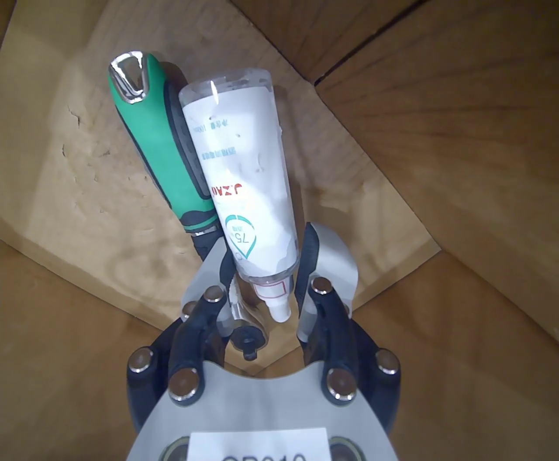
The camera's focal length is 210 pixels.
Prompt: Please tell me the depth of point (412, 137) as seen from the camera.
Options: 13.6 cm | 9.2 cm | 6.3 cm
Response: 6.3 cm

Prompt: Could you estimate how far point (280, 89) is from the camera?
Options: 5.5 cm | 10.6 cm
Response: 10.6 cm

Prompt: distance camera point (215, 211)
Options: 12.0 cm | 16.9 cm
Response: 12.0 cm

